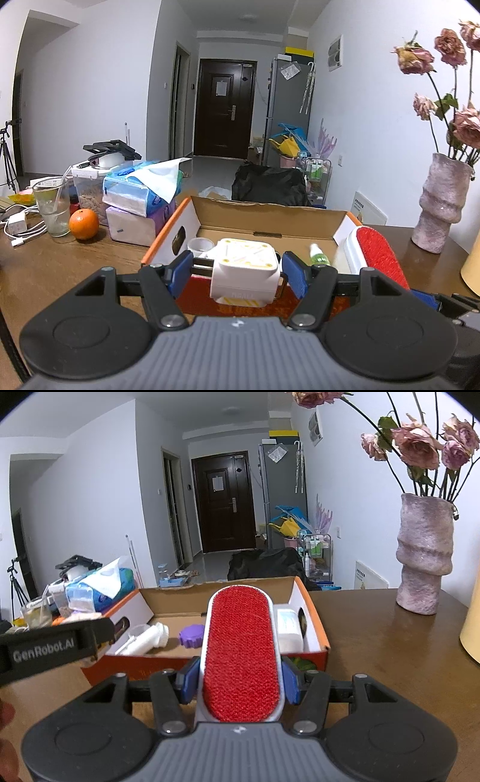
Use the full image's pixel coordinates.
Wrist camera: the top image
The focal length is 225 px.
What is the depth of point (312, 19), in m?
2.313
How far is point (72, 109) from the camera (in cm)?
227.0
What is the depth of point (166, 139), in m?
3.210
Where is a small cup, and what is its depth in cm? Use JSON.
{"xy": [200, 245], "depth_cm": 37.0}
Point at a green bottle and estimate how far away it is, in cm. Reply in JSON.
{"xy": [319, 256], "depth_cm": 34.4}
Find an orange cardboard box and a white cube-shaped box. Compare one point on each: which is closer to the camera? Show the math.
Orange cardboard box: pixel (168, 231), depth: about 31.0 cm
White cube-shaped box: pixel (245, 272), depth: about 12.6 cm
Compare the depths: 12.6 < 31.0
Answer: white cube-shaped box
